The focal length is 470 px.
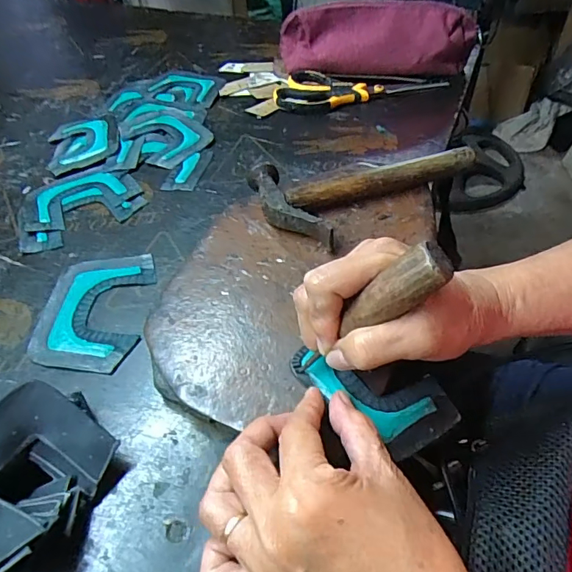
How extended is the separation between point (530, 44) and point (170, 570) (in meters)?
1.862

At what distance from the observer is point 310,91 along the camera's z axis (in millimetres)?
552

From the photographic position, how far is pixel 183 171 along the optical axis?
47.3 cm

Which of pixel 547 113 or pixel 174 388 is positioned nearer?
pixel 174 388

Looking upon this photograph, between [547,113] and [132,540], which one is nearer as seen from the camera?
[132,540]

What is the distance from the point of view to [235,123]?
0.533 metres

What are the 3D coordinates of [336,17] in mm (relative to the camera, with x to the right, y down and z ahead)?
(59, -315, 549)

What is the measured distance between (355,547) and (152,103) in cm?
53.1

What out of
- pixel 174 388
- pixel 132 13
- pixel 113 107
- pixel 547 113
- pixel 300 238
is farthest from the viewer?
pixel 547 113

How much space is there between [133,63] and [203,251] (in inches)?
17.17

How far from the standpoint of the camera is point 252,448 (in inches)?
9.05

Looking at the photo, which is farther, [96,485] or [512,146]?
[512,146]

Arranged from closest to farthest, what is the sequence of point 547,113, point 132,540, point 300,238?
point 132,540, point 300,238, point 547,113

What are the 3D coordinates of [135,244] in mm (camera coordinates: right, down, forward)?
(-132, -37, 410)

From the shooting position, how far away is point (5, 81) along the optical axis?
2.154 feet

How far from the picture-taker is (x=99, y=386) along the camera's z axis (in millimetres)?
318

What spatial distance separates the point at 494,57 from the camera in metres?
1.560

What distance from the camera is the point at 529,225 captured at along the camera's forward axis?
1.428 m

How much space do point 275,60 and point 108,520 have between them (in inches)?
22.55

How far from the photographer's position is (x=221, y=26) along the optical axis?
27.83 inches

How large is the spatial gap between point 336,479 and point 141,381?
6.67 inches

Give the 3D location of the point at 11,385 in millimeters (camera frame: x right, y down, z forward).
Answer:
(-189, 68, 321)

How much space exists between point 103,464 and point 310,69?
0.498 m
